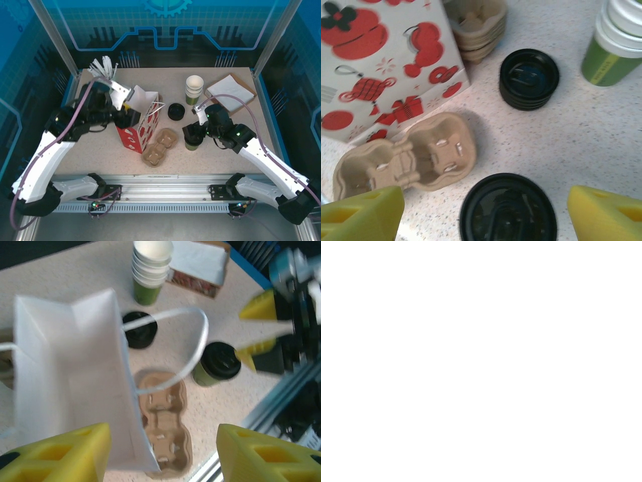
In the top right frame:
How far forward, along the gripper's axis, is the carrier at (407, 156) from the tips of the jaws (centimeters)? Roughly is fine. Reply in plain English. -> The forward offset of the carrier at (407, 156) from the gripper's fingertips along the approach axis is 16 centimeters.
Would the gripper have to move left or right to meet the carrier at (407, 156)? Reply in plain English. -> Relative to the end effector, the carrier at (407, 156) falls on the left.
